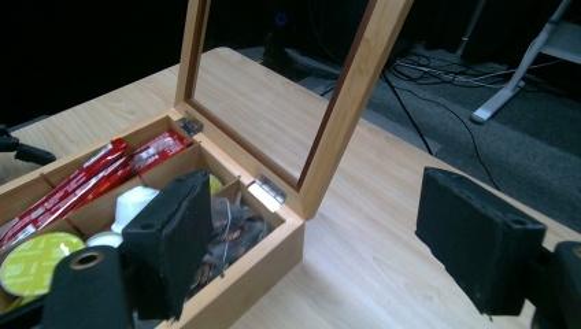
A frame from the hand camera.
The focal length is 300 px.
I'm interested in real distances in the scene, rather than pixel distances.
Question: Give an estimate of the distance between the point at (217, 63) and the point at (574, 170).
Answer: 160.1 cm

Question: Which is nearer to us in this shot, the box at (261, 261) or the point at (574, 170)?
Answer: the box at (261, 261)

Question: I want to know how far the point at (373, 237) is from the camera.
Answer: 32.9 cm

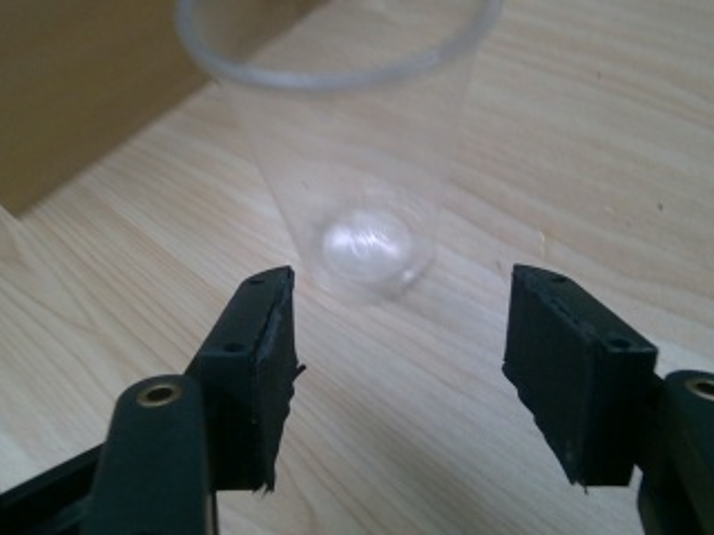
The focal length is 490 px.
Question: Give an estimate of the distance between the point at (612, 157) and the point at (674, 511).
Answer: 16.6 cm

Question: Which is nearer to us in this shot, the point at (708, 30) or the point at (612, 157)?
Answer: the point at (612, 157)

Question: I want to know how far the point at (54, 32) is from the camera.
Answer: 18.0 cm

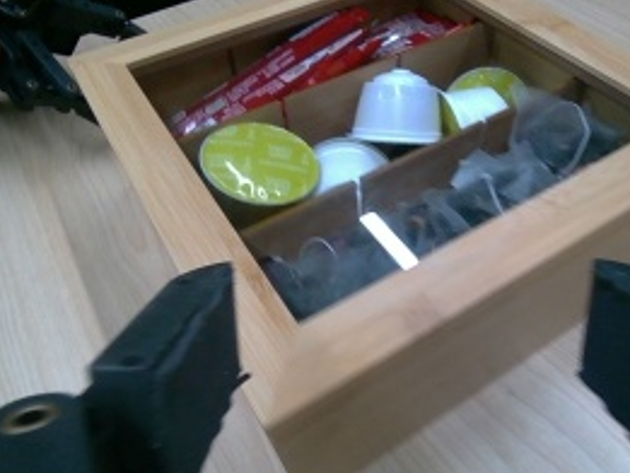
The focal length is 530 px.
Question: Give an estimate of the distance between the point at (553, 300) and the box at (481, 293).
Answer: 5.7 cm

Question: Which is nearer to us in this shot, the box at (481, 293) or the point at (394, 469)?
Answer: the box at (481, 293)

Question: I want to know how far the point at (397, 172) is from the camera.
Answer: 22.6 cm

